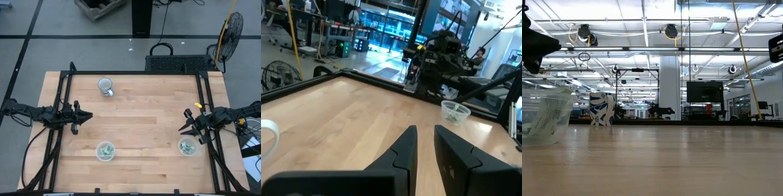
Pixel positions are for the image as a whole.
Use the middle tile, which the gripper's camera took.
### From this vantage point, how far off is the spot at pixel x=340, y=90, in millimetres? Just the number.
651

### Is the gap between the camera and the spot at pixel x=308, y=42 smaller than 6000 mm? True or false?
true

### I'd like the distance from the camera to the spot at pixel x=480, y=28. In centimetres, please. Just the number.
417.6

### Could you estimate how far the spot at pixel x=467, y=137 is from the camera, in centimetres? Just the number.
53.9

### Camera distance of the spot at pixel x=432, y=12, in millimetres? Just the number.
1208

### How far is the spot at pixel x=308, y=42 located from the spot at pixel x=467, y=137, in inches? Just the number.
175.8

